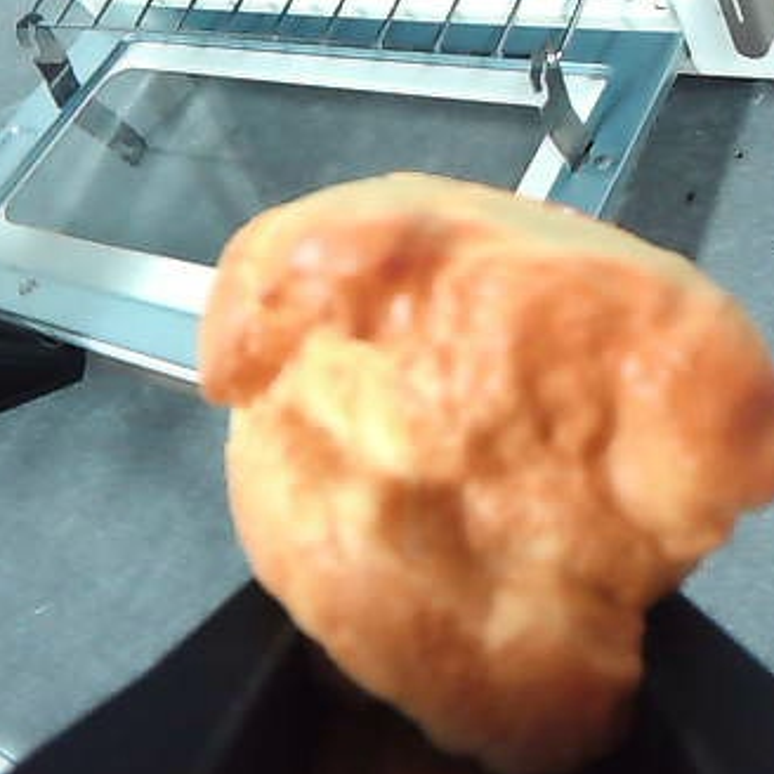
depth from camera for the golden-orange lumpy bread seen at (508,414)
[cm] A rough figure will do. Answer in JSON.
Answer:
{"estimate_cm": 8}
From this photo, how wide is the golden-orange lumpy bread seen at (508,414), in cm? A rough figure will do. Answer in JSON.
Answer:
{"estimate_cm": 5}
